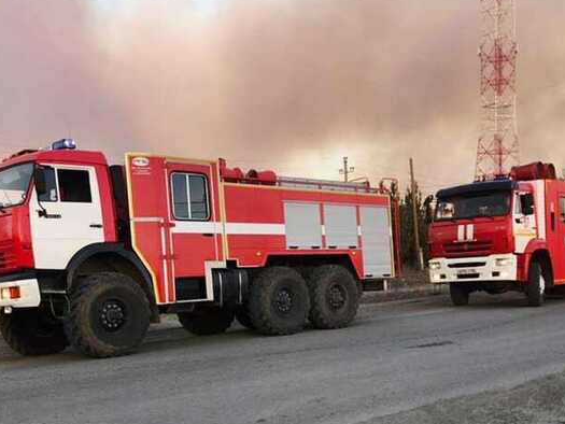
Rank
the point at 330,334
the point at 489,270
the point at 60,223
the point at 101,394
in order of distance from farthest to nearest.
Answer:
the point at 489,270 → the point at 330,334 → the point at 60,223 → the point at 101,394

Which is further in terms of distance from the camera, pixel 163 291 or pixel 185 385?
pixel 163 291

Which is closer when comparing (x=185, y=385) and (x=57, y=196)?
(x=185, y=385)

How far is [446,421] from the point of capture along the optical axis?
228 inches

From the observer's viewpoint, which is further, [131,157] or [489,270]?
[489,270]

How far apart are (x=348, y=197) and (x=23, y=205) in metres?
6.54

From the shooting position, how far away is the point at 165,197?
1099 centimetres

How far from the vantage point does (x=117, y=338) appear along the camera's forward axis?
9.94 metres

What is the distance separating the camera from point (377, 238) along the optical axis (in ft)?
47.2

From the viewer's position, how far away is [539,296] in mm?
16660

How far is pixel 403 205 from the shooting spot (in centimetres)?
3746

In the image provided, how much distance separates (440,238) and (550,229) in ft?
9.02

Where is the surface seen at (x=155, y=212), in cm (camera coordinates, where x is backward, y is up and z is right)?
(-1083, -1, -202)

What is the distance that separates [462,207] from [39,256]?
36.9 feet

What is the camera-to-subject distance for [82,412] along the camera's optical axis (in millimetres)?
6519

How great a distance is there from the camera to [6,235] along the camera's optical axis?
960 centimetres

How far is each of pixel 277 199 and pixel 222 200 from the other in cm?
127

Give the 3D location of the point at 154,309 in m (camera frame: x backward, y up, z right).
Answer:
(-10.65, -1.52, -2.00)

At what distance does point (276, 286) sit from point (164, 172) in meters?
2.93

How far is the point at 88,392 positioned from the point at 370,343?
484 cm

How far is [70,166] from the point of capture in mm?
10187

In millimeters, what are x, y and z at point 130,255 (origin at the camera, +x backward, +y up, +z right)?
(-10467, -671, -2335)

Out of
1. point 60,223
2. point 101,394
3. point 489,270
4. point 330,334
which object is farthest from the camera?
point 489,270
